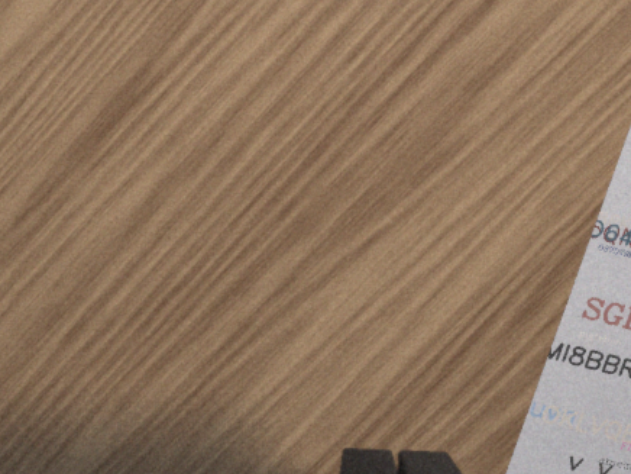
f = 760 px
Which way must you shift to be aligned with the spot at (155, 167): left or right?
left

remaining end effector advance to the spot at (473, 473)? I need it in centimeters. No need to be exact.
10 centimeters

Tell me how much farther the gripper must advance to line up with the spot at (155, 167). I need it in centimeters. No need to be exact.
9 centimeters

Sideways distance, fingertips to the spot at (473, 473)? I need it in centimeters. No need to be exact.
3 centimeters right

